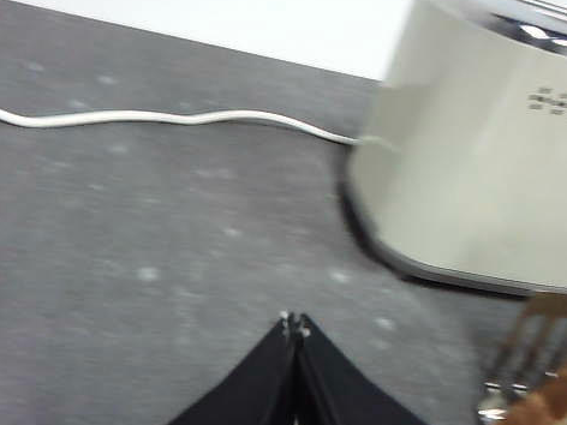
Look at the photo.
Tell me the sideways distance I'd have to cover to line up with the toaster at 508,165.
right: 126 millimeters

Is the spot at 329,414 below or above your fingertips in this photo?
below

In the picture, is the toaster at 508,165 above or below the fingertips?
above

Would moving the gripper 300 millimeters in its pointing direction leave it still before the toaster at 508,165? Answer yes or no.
no

